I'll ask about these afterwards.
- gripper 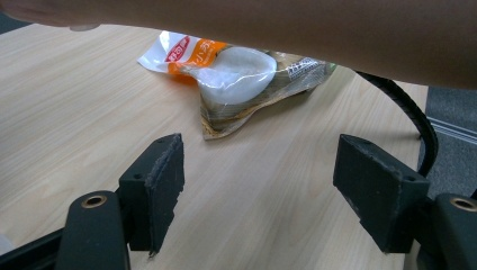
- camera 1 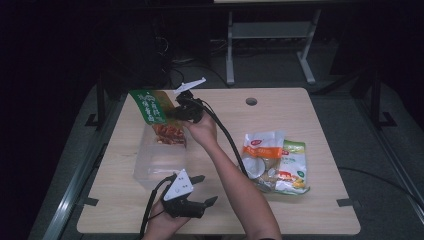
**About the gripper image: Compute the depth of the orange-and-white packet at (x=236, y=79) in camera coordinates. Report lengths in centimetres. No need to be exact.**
It's about 24cm away.

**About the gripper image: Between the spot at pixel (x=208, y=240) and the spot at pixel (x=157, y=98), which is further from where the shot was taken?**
Farther: the spot at pixel (x=157, y=98)

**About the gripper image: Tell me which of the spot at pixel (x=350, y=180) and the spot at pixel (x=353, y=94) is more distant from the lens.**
The spot at pixel (x=353, y=94) is more distant.

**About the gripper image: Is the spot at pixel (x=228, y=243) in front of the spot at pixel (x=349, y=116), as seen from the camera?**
Yep

